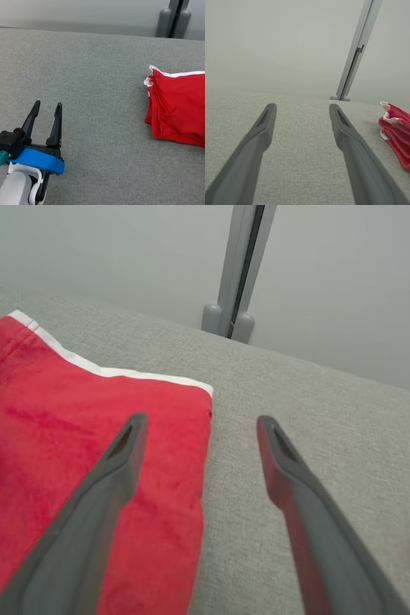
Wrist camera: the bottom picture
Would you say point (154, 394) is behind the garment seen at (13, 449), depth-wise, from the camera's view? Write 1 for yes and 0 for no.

1

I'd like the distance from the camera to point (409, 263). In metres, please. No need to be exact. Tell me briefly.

Point (409, 263) is at a depth of 0.42 m.

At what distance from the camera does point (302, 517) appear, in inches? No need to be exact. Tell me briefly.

The range from the camera to point (302, 517) is 3 in.

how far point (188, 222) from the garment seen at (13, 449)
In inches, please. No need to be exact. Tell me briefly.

The straight-line distance between point (188, 222) and the garment seen at (13, 449) is 19 in.

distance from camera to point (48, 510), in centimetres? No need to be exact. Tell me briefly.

The estimated depth of point (48, 510) from the camera is 16 cm.

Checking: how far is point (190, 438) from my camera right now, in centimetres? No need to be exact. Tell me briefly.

The range from the camera to point (190, 438) is 19 cm.

